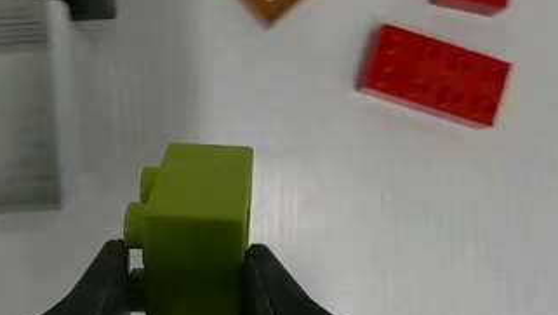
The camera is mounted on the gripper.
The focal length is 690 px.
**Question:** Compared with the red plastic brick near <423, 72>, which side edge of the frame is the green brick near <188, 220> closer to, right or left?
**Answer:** left

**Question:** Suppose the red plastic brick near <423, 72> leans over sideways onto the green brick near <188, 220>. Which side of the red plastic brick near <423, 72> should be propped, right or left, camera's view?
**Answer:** left

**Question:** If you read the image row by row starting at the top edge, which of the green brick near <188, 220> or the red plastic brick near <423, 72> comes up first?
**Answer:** the red plastic brick

